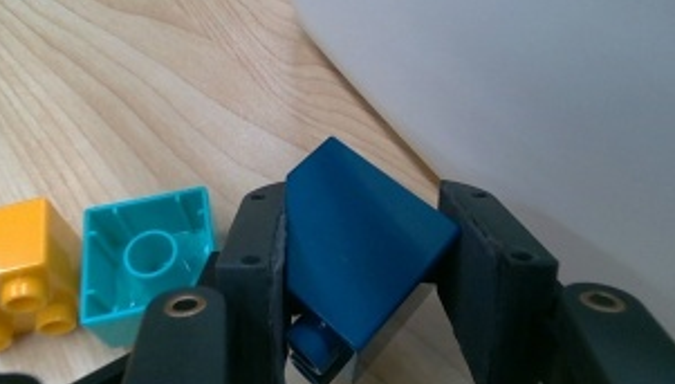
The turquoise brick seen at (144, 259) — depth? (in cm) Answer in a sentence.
From the viewpoint of this photo, the turquoise brick seen at (144, 259) is 12.0 cm away.

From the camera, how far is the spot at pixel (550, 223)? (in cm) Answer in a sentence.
In camera coordinates, the spot at pixel (550, 223) has a depth of 11.2 cm.

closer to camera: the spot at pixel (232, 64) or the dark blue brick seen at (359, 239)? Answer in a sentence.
For the spot at pixel (232, 64) versus the dark blue brick seen at (359, 239), closer to the camera is the dark blue brick seen at (359, 239).

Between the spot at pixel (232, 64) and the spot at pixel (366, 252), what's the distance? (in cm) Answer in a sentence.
The straight-line distance between the spot at pixel (232, 64) and the spot at pixel (366, 252) is 12.7 cm.

